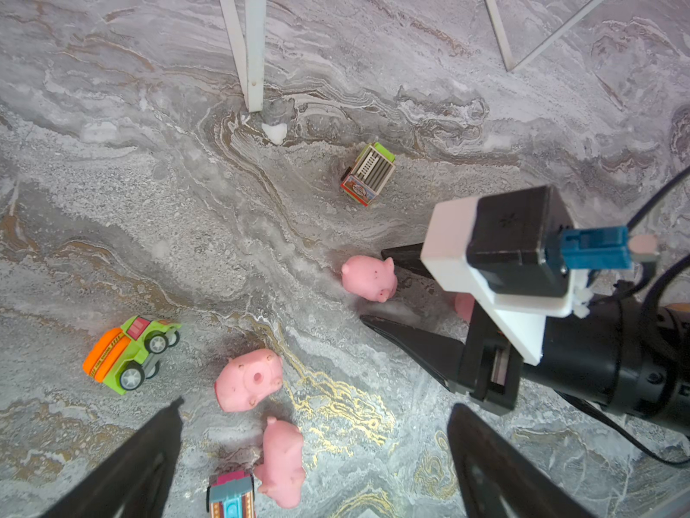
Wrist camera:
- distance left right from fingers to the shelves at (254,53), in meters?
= 0.038 left
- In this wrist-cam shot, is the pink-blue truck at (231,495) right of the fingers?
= No
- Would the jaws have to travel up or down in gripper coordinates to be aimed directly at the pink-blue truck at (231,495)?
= down
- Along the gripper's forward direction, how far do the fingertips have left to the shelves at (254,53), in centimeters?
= 15.5
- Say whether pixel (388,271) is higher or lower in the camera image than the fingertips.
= Higher
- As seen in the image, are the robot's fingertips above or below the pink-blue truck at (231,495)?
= Above
